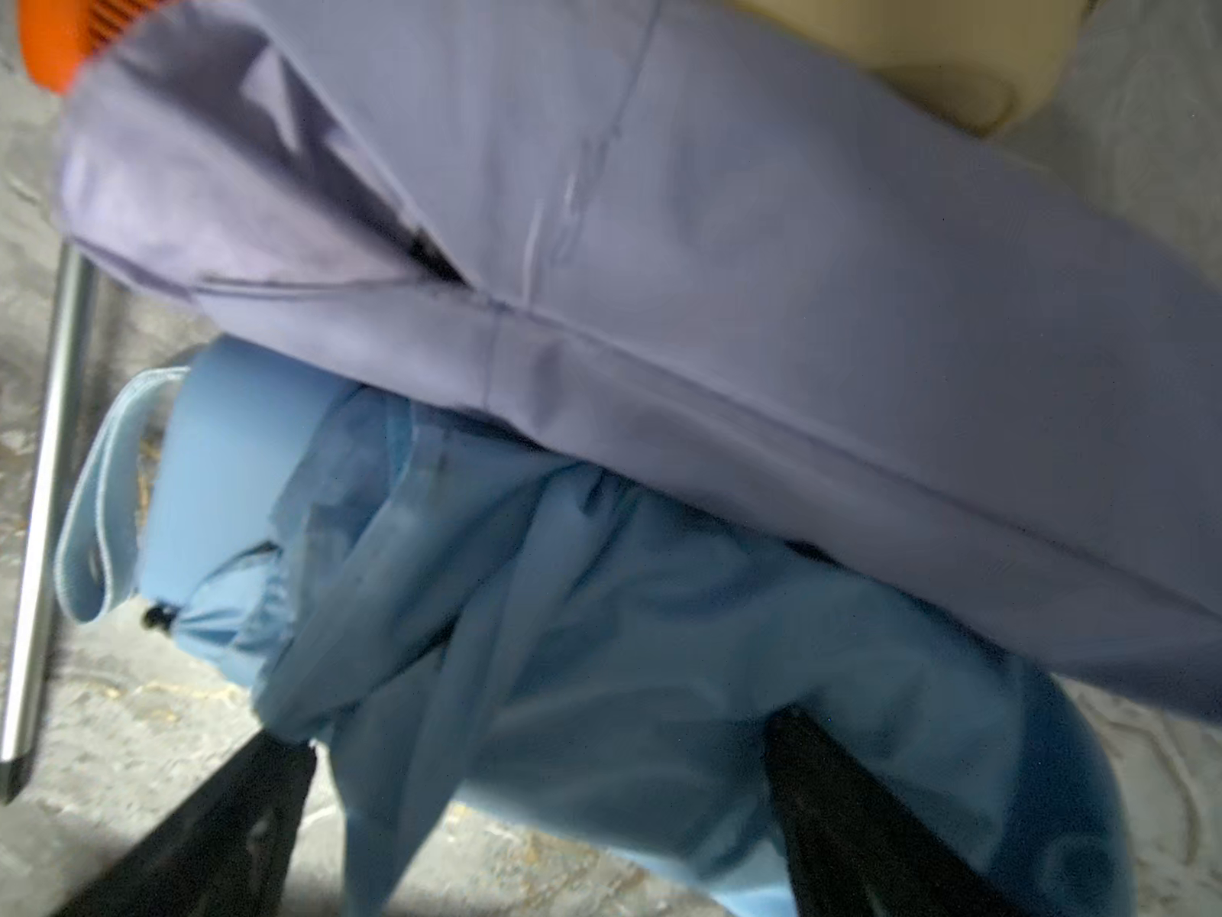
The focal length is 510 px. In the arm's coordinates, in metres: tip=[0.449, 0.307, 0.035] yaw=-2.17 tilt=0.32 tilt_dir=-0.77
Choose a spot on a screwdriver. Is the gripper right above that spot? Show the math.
Screwdriver: at (53, 476)
Where the gripper would land: (539, 668)
Offset right in the picture ≈ -0.102 m
Offset up in the picture ≈ 0.043 m
Picture right, in the arm's axes = (cos(yaw), sin(yaw)) = (cos(-2.17), sin(-2.17)) = (-0.564, -0.826)
Picture up, in the arm's axes = (-sin(yaw), cos(yaw)) = (0.826, -0.564)
Move = offset right × picture right + offset up × picture up = -0.102 × (-0.564, -0.826) + 0.043 × (0.826, -0.564) = (0.093, 0.060) m
Goal = tip + move = (0.449, 0.307) + (0.093, 0.060) = (0.542, 0.367) m
Length of the move = √(0.093² + 0.060²) = 0.111 m
Lined up (within 0.02 m)? 0.111 ≥ 0.02, so no
